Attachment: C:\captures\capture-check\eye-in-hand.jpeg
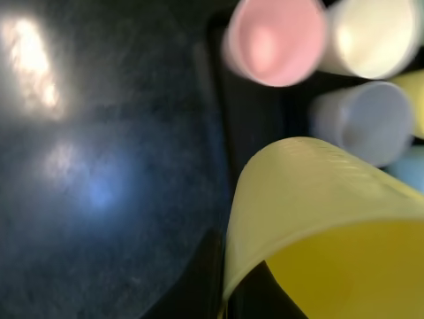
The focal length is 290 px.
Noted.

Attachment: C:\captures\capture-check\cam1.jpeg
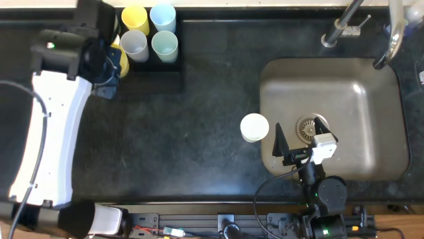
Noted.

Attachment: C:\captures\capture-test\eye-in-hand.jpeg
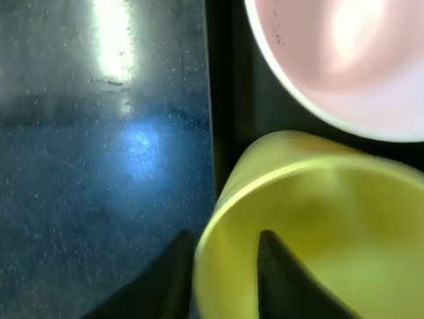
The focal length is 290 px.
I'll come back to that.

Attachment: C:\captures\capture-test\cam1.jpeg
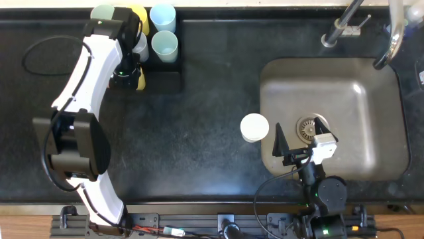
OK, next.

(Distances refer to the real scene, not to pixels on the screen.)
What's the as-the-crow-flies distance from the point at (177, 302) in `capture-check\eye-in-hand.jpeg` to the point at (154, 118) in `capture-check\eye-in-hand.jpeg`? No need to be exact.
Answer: 255 millimetres.
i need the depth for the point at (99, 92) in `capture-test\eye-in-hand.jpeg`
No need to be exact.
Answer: 155 millimetres.
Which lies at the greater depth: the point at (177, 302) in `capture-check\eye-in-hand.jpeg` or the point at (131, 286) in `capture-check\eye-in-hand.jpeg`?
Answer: The point at (131, 286) in `capture-check\eye-in-hand.jpeg`.
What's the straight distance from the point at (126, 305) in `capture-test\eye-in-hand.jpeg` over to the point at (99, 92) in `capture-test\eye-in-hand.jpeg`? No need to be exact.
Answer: 122 millimetres.
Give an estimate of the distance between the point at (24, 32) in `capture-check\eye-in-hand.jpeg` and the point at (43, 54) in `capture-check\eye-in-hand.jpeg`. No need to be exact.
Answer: 23 millimetres.
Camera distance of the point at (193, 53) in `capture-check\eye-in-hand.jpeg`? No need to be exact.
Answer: 297 millimetres.
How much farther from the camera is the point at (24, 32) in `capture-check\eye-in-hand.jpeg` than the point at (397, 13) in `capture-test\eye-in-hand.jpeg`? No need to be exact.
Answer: 134 millimetres.
